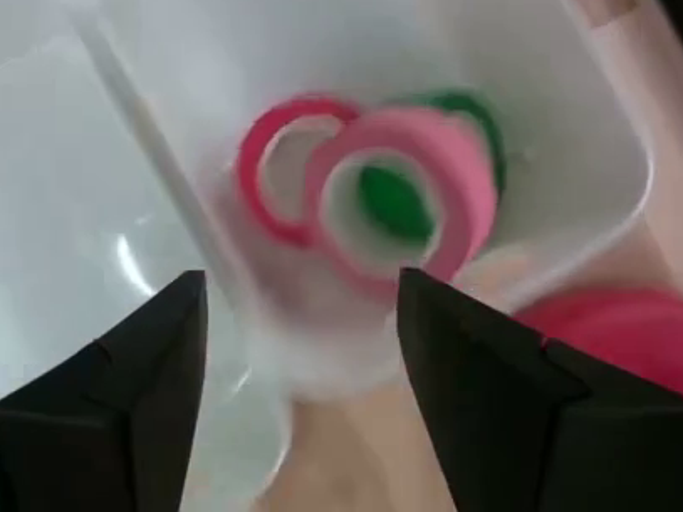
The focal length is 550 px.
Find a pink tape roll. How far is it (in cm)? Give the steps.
Pixel: (401, 202)
Endpoints: (310, 227), (490, 171)
Apparent size = √((490 - 310)² + (227 - 171)²) = 189 px
Physical size ≈ 6.5 cm
Distance = focal length × physical size / apparent size = 550 × 6.5 / 189 = 18.9 cm
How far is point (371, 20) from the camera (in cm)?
24.4
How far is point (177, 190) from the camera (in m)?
0.244
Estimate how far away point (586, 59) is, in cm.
18.8
